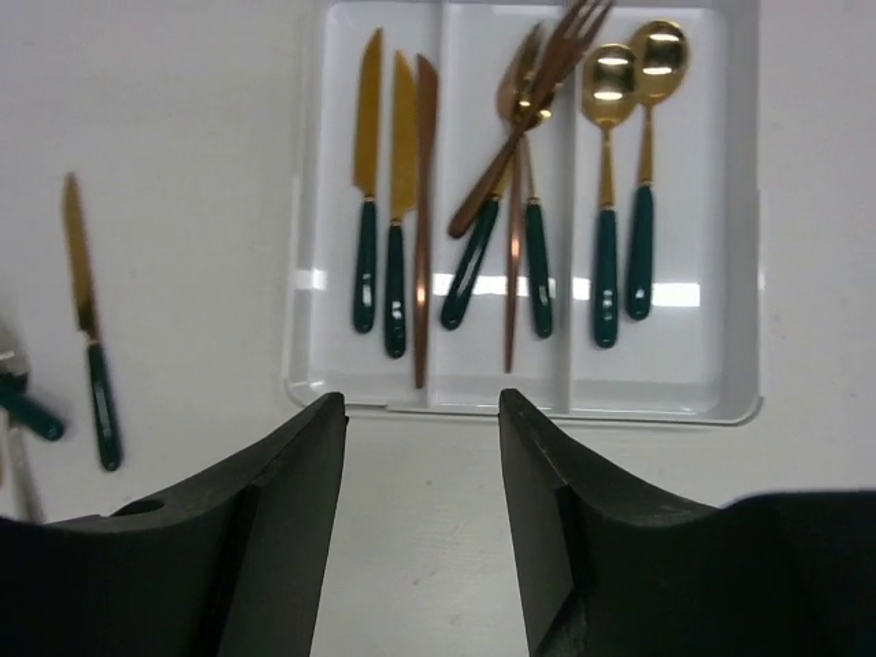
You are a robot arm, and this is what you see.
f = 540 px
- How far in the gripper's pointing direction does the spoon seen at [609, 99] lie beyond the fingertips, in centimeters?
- About 24.2 cm.
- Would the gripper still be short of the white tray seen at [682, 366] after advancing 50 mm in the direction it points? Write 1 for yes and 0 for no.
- 1
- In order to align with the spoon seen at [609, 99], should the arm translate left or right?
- Right.
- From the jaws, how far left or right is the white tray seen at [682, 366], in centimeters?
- Right 15.5 cm.
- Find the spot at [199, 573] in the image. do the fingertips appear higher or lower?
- Higher.
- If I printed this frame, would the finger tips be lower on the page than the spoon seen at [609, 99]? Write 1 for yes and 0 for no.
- 1.
